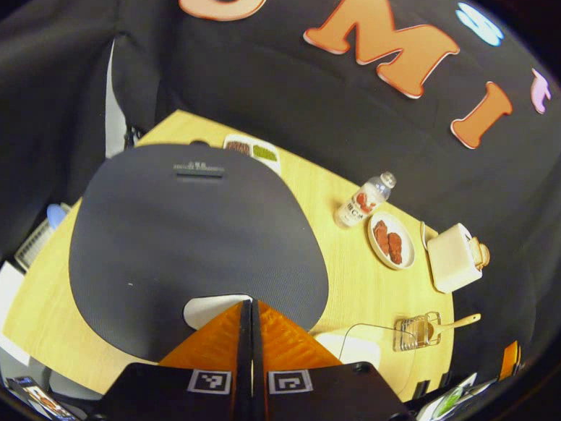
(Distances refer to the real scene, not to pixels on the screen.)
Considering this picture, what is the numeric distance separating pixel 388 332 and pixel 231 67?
862 mm

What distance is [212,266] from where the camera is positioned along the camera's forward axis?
0.502ft

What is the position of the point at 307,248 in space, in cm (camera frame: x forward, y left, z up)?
(19.6, -2.4, -3.7)

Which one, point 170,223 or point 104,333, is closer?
point 104,333

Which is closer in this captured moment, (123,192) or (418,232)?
(123,192)

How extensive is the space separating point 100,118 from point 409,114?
1124 millimetres

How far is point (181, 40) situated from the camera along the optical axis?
0.470 m

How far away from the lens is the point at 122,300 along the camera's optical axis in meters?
0.112

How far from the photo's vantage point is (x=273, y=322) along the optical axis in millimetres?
115

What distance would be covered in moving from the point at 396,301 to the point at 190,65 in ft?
3.101

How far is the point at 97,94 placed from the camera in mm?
569

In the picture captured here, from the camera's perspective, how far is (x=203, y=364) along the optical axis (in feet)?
0.230

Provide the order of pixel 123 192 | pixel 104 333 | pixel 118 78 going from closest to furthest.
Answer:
pixel 104 333 < pixel 123 192 < pixel 118 78

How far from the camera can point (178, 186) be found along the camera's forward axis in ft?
0.580

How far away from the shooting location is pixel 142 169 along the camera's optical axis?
170 millimetres

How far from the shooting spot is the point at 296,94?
562 mm

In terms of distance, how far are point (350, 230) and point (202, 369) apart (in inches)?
22.31

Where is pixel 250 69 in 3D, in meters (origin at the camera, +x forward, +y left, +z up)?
(0.529, 0.064, 0.446)

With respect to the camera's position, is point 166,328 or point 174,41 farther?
point 174,41

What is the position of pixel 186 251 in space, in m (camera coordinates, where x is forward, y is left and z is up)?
(0.150, 0.066, -0.033)

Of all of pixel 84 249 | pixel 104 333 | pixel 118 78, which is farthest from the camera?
pixel 118 78

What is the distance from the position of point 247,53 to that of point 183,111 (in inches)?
13.01

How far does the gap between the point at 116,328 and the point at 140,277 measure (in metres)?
0.044
